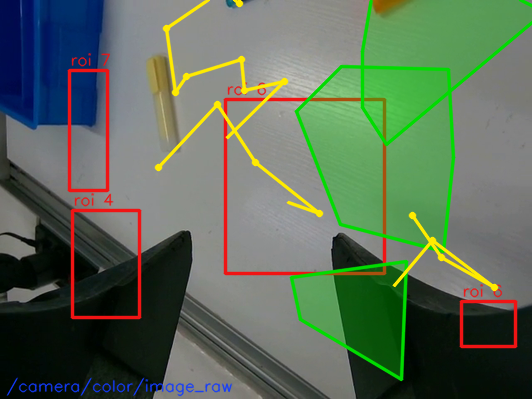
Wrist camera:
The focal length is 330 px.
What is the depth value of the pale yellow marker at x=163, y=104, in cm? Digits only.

40.3

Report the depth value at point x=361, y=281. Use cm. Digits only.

9.7

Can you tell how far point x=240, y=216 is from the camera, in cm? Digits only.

38.7

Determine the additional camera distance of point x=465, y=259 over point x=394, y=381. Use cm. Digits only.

20.0

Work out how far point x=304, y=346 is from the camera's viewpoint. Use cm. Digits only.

37.4

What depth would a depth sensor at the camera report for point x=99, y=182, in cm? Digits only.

52.4

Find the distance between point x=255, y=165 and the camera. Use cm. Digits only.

36.3

